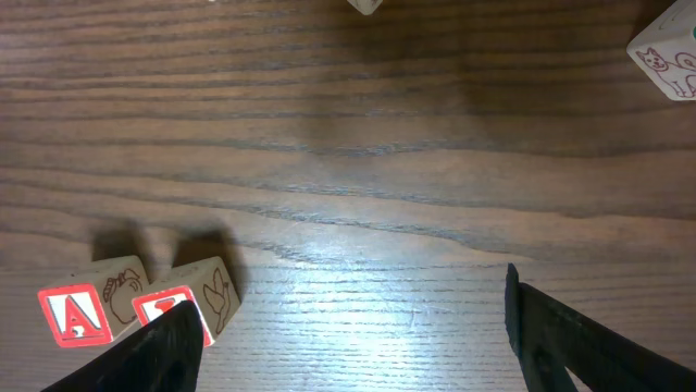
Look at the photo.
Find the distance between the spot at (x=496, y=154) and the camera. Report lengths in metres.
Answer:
0.149 metres
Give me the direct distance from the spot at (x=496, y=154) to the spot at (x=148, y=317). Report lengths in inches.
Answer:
6.5 inches
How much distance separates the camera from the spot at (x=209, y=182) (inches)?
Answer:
6.6 inches
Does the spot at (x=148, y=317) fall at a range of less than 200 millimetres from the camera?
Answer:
yes
